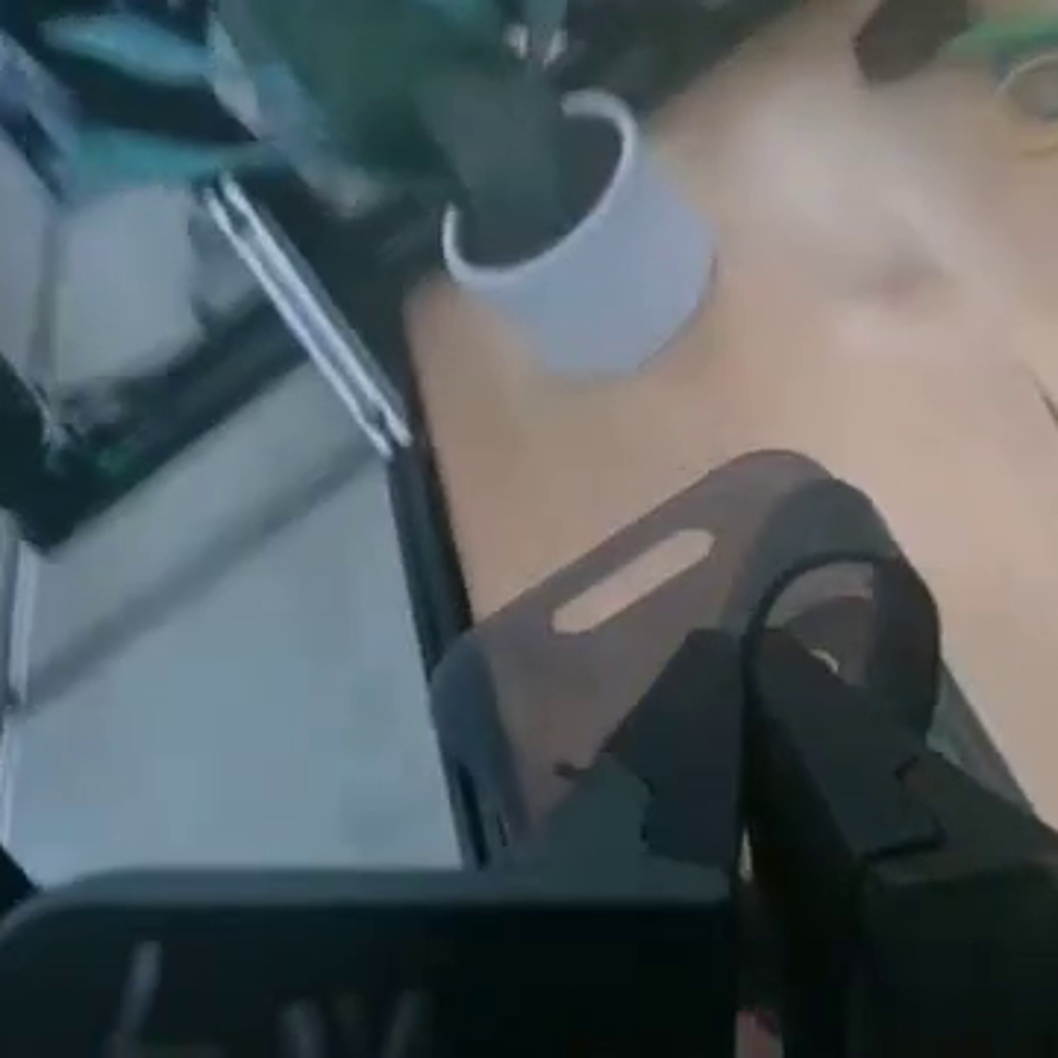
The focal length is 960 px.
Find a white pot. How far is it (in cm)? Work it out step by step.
Pixel: (601, 298)
Edge pixels: (512, 321), (665, 175)
Span in the image = sqrt((665 - 512)**2 + (321 - 175)**2) = 211 px
Real span ~ 8.7 cm
Depth = focal length * real span / span in the image = 960 * 8.7 / 211 = 39.6 cm
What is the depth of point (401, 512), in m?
0.458
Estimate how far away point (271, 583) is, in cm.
164.1
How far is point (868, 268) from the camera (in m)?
0.382
